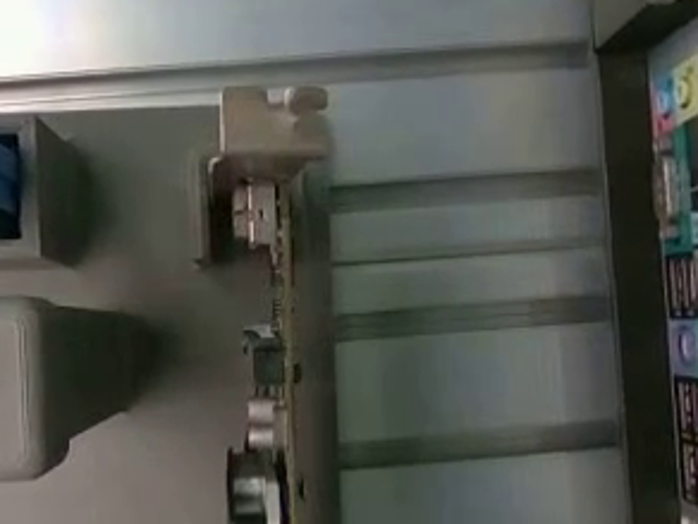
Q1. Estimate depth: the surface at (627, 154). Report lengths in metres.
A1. ~0.281 m

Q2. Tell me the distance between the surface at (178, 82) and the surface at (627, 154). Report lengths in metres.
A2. ~0.136 m

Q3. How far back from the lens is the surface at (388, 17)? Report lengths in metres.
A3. ~0.298 m

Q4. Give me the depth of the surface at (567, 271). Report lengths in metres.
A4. ~0.296 m

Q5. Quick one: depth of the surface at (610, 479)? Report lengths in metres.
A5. ~0.292 m

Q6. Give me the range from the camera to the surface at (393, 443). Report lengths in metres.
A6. ~0.291 m

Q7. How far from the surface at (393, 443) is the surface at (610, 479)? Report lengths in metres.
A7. ~0.068 m

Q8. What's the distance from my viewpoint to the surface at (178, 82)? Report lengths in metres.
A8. ~0.293 m

